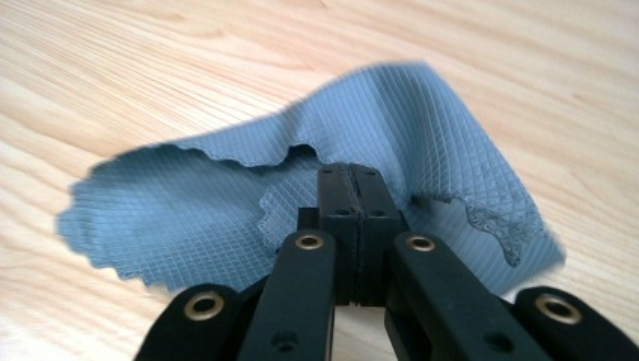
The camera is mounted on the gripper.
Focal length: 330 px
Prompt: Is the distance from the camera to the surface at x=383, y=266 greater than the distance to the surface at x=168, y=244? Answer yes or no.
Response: No.

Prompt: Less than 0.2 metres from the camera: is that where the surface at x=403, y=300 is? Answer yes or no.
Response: Yes.

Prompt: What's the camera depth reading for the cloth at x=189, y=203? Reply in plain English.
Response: I'd estimate 0.148 metres.

